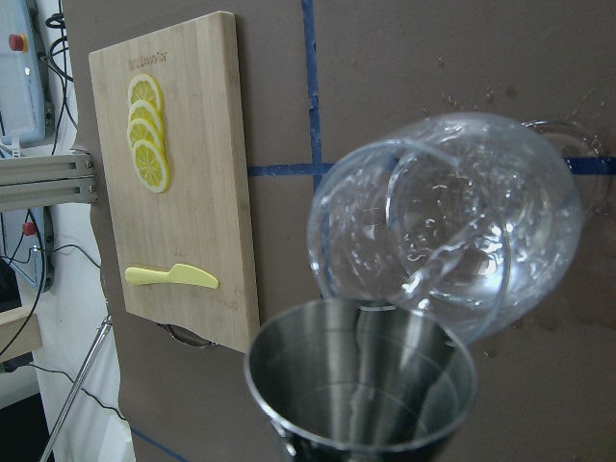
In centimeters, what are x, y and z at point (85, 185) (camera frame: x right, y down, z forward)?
(-29.6, -6.4, 59.4)

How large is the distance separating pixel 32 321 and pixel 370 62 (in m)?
1.149

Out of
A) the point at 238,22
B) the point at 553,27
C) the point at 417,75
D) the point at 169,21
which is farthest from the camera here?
the point at 169,21

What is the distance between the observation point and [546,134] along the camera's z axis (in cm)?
27.0

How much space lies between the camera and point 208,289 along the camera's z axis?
47.9 centimetres

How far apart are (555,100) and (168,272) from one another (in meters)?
0.413

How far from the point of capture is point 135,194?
0.530 meters

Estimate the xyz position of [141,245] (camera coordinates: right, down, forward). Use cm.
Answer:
(-20.2, 1.5, 54.2)

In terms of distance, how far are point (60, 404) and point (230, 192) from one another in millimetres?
1048

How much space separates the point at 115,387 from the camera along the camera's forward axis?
94.5cm

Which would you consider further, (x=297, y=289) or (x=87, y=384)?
(x=87, y=384)

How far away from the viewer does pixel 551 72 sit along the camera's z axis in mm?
262

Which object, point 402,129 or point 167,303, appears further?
point 167,303

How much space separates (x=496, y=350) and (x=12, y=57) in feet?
3.280

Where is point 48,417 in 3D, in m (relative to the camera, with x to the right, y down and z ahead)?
(-0.725, 0.513, 1.242)

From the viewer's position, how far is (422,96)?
313mm

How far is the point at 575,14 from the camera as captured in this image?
0.249 meters

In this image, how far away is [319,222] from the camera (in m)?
0.160

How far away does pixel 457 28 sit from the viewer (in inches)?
11.38

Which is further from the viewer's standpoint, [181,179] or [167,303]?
[167,303]

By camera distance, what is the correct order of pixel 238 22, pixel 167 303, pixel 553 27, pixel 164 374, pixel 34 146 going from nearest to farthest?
pixel 553 27, pixel 238 22, pixel 167 303, pixel 164 374, pixel 34 146

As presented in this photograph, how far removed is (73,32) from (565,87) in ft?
1.895

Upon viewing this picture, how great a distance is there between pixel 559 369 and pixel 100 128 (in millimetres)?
538
